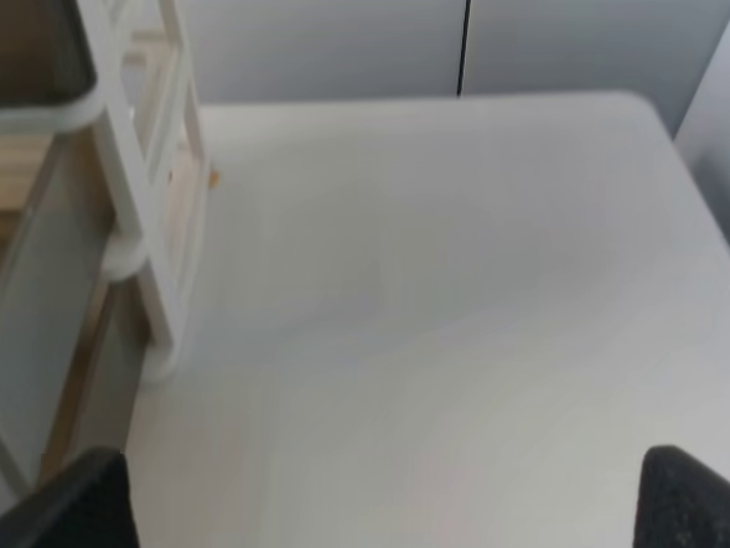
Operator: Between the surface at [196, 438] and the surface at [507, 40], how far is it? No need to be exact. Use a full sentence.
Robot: The straight-line distance between the surface at [507, 40] and the surface at [196, 438] is 465 millimeters.
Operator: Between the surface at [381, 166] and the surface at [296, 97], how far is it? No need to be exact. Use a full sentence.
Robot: The straight-line distance between the surface at [296, 97] and the surface at [381, 166] is 189 millimeters.
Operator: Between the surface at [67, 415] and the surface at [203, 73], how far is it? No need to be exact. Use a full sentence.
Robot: The straight-line distance between the surface at [203, 73] and the surface at [67, 415] is 439 millimeters.
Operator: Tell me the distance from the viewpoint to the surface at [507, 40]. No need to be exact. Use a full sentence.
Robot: Seen from the camera, the surface at [507, 40] lies at a depth of 694 millimeters.
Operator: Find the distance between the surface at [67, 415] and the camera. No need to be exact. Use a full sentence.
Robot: The surface at [67, 415] has a depth from the camera of 343 millimeters.
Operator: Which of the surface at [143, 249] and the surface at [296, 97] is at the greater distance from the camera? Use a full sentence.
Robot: Between the surface at [296, 97] and the surface at [143, 249], the one that lies farther from the camera is the surface at [296, 97].
